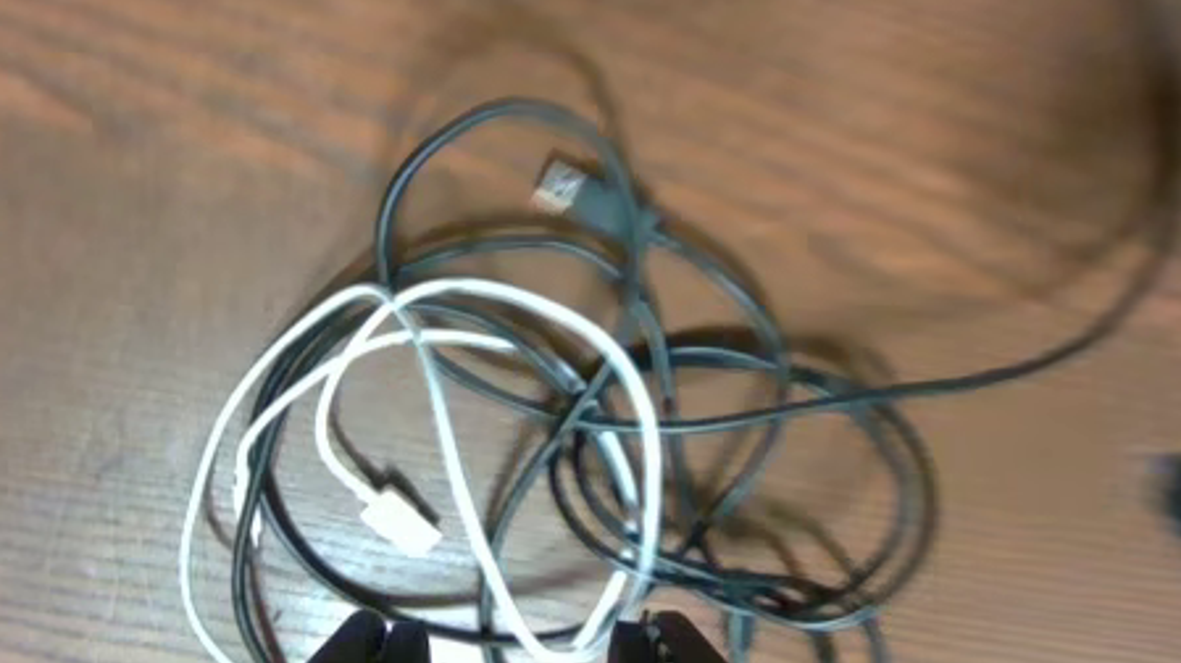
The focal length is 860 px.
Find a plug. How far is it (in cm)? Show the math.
Location: (393, 516)
Edge pixels: (374, 500), (430, 547)
Size in the image = √((430 - 374)² + (547 - 500)²) = 73 px
Actual size ≈ 2.7 cm
Distance from the camera = focal length · actual size / size in the image = 860 · 2.7 / 73 = 31.8 cm
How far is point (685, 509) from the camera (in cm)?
31.7
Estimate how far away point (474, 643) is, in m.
0.312
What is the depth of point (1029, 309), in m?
0.326
